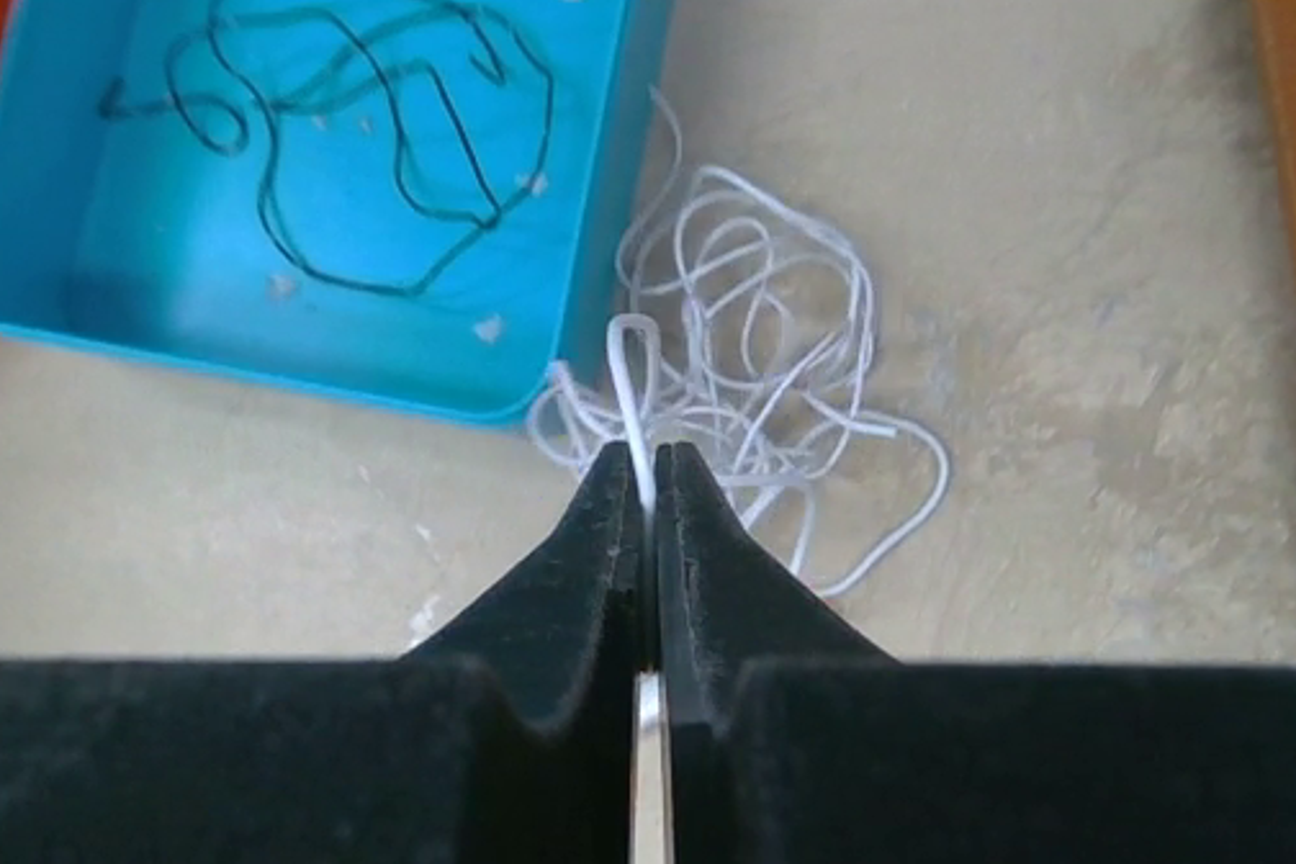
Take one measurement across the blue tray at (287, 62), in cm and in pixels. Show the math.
True size ≈ 19.2 cm
Endpoints: (16, 12), (646, 130)
Size in the image = √((646 - 16)² + (130 - 12)²) = 641 px
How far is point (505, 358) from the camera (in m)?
0.357
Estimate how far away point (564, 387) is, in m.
0.314
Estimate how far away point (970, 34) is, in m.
0.359
